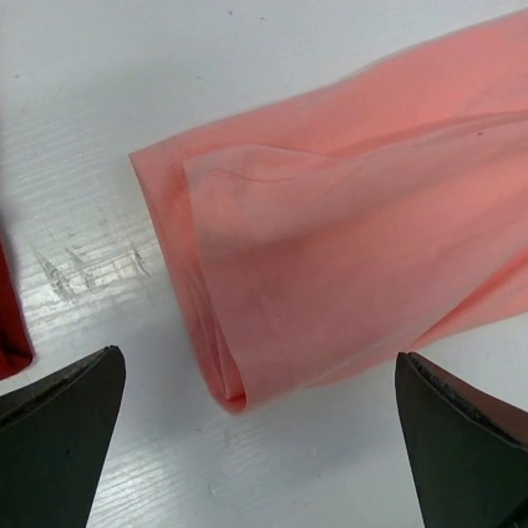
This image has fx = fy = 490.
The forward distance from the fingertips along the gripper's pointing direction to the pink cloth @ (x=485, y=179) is 13.0 centimetres.
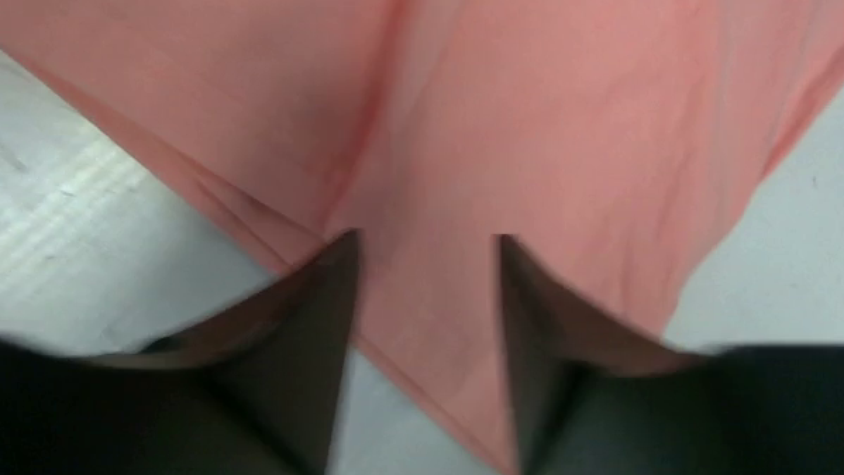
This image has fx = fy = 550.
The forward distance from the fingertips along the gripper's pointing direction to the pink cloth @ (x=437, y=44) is 8.6 centimetres.
